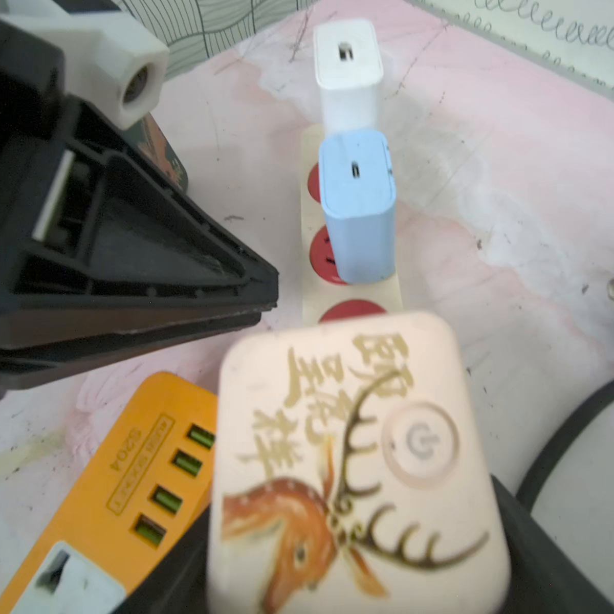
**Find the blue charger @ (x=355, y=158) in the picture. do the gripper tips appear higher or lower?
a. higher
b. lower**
b

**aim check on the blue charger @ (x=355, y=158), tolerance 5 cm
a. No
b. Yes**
a

